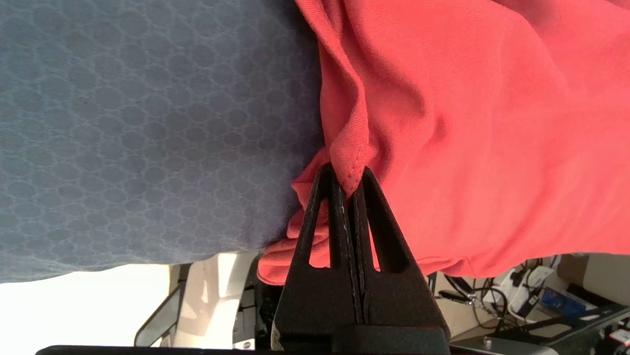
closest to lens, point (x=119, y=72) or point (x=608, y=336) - point (x=119, y=72)
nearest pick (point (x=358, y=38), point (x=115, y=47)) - point (x=115, y=47)
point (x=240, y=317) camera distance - 53.0 cm
